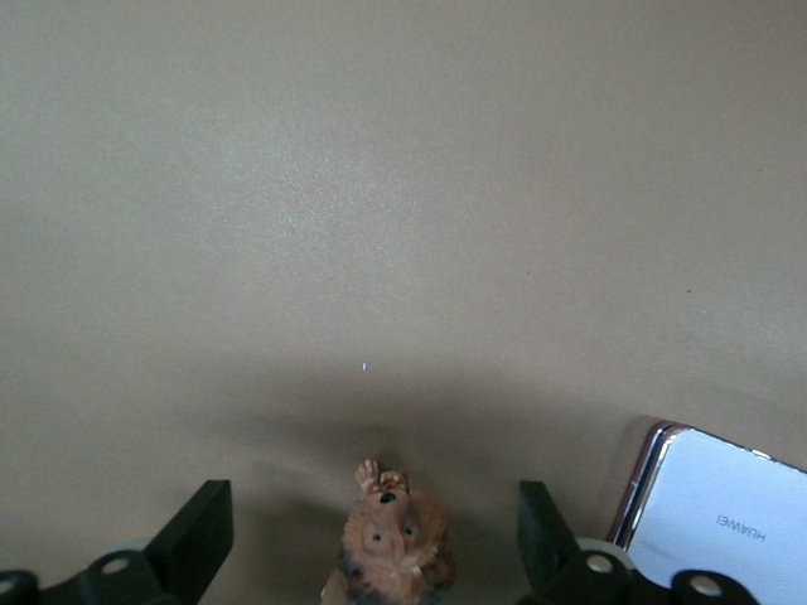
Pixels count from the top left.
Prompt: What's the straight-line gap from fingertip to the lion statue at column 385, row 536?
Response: around 0.042 metres

